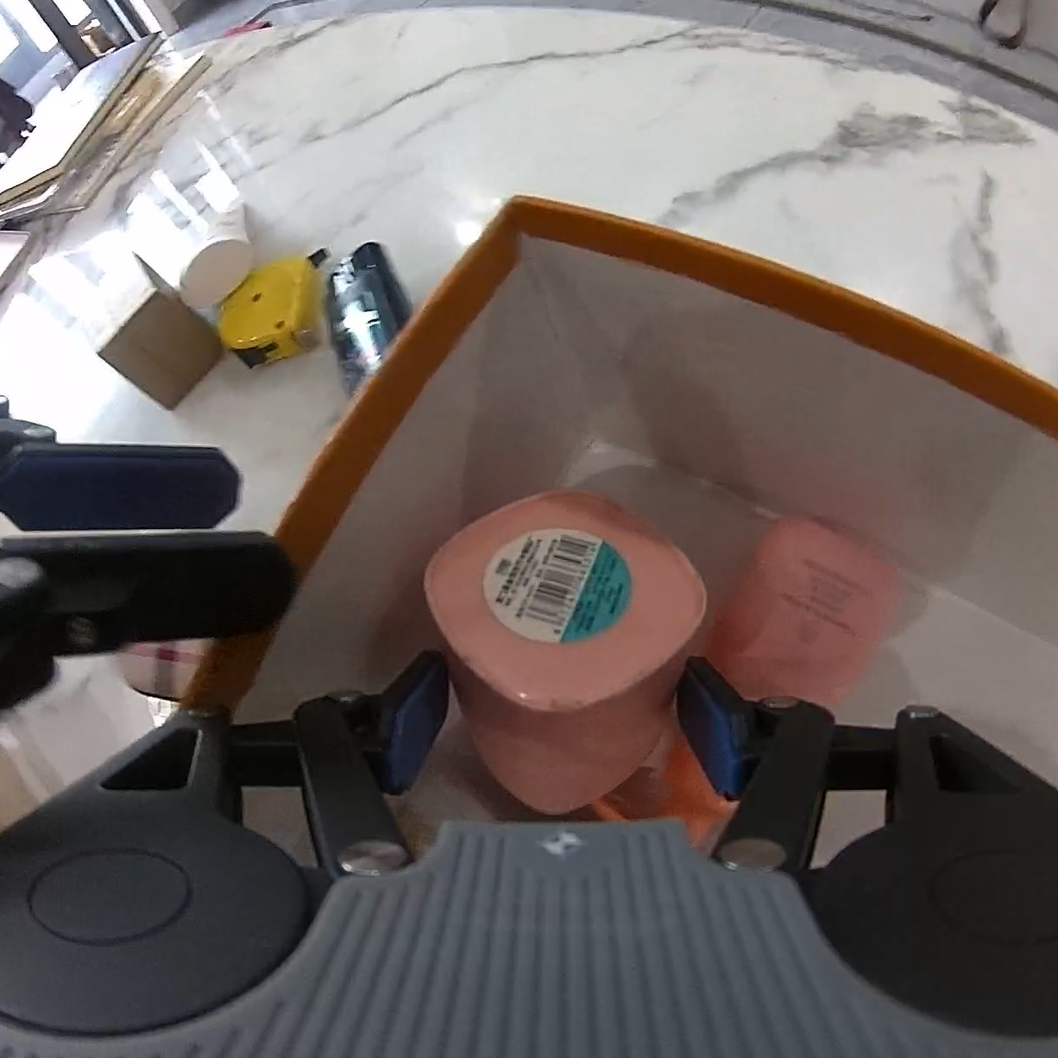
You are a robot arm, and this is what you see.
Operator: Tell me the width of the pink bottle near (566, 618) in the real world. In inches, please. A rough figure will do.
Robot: around 2 in
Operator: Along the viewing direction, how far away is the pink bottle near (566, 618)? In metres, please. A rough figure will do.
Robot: around 0.12 m
